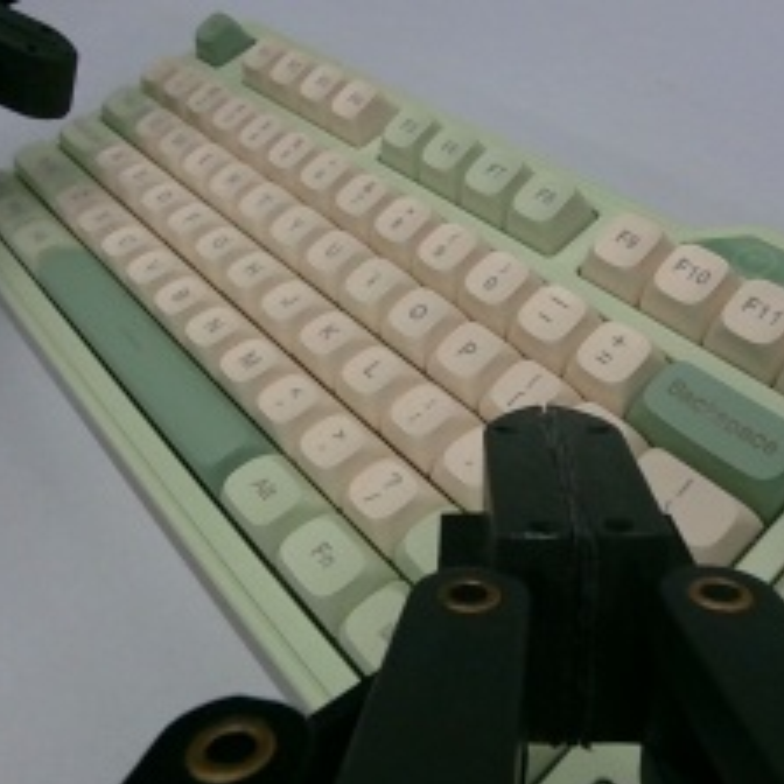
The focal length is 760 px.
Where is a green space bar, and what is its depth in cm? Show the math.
Position in the image: (194, 411)
Opposite edges: (122, 383), (173, 341)
Size in pixels = √((173 - 122)² + (383 - 341)²) = 66 px
Actual size ≈ 1.7 cm
Distance = focal length × actual size / size in pixels = 760 × 1.7 / 66 = 19.6 cm
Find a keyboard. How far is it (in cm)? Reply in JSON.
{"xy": [302, 274], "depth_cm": 21.4}
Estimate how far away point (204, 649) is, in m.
0.178
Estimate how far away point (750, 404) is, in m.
0.152
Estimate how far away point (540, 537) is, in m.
0.078
